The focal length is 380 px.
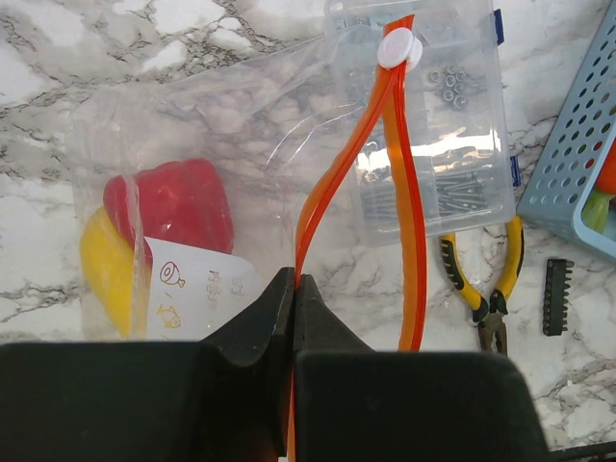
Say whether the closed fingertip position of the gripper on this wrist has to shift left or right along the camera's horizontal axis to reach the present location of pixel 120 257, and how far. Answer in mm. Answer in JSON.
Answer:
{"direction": "left", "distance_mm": 133}

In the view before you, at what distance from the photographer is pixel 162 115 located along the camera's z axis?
318 mm

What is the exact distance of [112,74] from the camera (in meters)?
0.31

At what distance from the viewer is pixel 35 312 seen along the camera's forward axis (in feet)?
1.05

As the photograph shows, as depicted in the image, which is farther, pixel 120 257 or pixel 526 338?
pixel 526 338

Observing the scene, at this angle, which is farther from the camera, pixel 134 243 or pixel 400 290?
pixel 400 290

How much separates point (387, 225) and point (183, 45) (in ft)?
0.77

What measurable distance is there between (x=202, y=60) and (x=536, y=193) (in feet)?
1.04

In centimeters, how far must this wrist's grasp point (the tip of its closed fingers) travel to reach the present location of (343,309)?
21.3

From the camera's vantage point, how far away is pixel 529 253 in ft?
1.21

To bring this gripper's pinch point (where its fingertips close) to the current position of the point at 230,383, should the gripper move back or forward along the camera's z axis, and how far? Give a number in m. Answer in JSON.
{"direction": "back", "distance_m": 0.106}

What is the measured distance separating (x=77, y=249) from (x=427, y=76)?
34.3 cm

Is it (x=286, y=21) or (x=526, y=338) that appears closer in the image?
(x=286, y=21)

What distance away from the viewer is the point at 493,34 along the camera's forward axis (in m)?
0.30

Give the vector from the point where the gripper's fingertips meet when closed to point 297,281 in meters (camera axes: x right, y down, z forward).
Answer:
(0.002, -0.003, -0.018)

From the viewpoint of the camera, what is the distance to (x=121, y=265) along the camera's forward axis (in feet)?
0.90

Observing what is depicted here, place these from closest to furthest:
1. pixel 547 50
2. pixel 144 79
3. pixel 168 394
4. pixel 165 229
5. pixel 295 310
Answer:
pixel 168 394
pixel 295 310
pixel 165 229
pixel 144 79
pixel 547 50

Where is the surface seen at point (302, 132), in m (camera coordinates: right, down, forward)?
(-0.007, -0.091, 0.333)

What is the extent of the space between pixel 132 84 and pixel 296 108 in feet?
0.46

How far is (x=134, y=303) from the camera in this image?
0.903 ft

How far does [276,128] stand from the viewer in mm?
330

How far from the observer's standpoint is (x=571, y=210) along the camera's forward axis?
0.28 m

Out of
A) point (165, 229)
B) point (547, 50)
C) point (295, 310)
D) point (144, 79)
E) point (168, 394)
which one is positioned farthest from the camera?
point (547, 50)

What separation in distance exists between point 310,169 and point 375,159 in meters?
0.06

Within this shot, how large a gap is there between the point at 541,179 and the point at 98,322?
41.6 centimetres

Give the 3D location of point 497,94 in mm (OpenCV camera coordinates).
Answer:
(156, -118, 312)

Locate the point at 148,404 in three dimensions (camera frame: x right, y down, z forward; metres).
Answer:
(-0.013, 0.013, 0.030)
